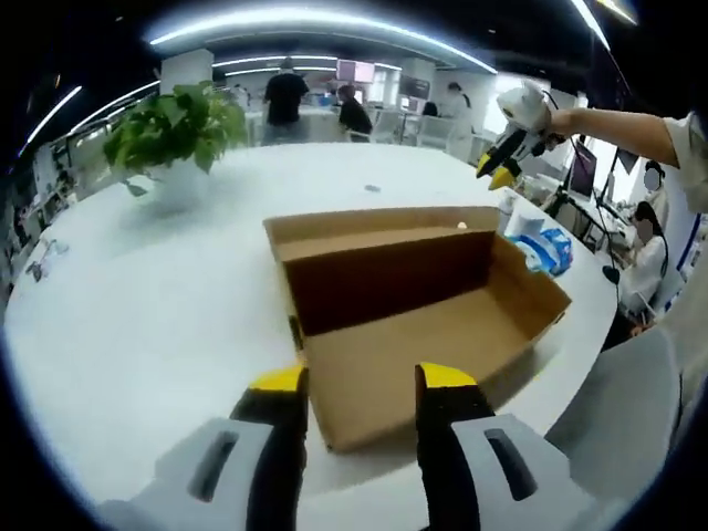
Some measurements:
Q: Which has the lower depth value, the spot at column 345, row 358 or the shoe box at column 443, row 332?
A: the spot at column 345, row 358
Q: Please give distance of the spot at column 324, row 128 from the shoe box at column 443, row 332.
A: 307.1cm
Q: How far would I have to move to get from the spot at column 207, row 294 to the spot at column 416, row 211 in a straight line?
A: 36.9cm
